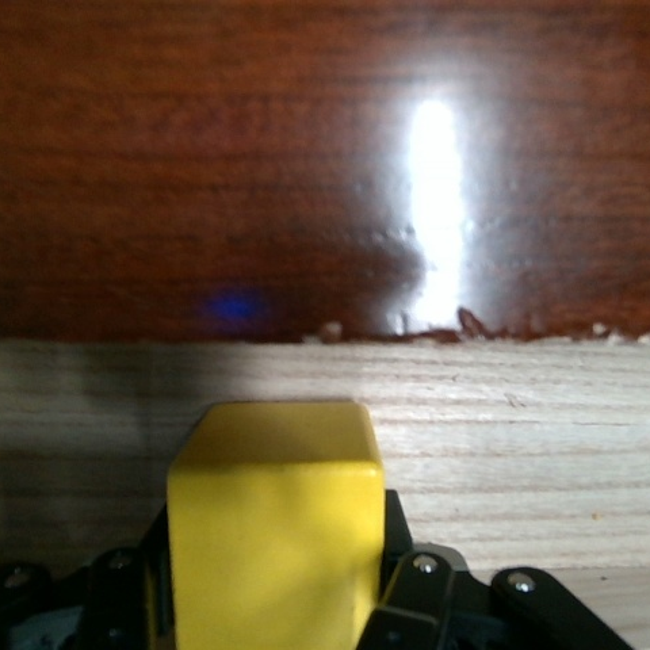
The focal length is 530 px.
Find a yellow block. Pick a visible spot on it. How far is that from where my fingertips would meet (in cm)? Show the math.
Where the fingertips would meet: pixel (289, 517), depth: about 16.4 cm
Yellow block: pixel (276, 484), depth: about 12.1 cm
Forward = object depth - fingertip depth = 12.1 - 16.4 = -4.3 cm
Right of the fingertips: about 0.0 cm
Down from the fingertips: about -2.3 cm
Total distance = sqrt(forward^2 + right^2 + down^2) = sqrt((-4.3)^2 + 0.0^2 + (-2.3)^2) = 4.9 cm
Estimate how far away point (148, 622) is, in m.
0.103
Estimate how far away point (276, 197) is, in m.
0.079
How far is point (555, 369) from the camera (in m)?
0.181
